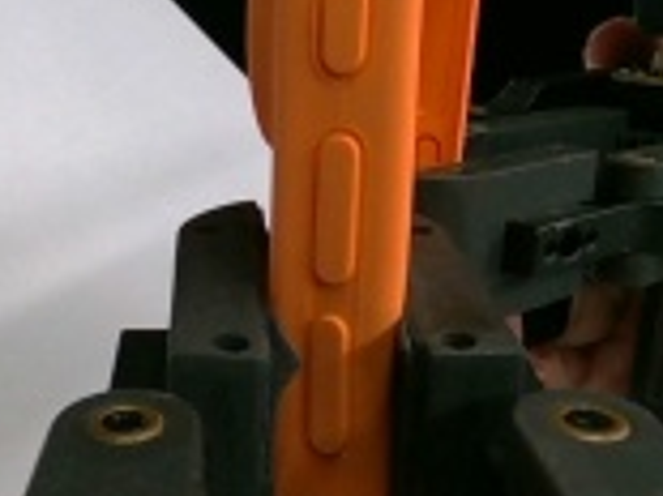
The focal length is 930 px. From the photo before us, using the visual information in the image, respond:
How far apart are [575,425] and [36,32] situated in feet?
1.298

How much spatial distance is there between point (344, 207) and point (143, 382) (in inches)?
1.04

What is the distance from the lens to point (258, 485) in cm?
8.1

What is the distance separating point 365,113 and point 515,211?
0.061 m

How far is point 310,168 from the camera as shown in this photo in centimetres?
8.6

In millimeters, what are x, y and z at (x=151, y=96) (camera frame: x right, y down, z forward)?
(-90, -75, 457)

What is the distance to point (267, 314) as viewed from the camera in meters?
0.090

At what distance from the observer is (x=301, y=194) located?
0.087 metres

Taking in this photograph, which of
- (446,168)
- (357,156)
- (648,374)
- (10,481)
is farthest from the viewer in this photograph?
(10,481)

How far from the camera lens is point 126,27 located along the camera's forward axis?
1.601 feet

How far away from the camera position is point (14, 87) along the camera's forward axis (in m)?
0.381

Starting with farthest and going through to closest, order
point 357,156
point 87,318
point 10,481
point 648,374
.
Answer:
point 87,318 > point 10,481 > point 648,374 > point 357,156

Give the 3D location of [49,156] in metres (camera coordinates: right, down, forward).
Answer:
(-0.114, -0.037, 0.366)

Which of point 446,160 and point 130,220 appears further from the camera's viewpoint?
point 130,220

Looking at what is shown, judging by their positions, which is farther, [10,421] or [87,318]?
[87,318]

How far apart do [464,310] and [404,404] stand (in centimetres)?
1.2

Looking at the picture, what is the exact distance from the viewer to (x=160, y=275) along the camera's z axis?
36.3 cm

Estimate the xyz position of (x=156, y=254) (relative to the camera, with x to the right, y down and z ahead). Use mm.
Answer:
(-72, 3, 372)

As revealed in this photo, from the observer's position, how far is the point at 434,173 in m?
0.136

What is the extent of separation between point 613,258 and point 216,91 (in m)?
0.385

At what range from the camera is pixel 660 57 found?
0.687ft

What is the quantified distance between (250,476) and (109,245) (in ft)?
0.931

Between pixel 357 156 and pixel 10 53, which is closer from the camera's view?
pixel 357 156
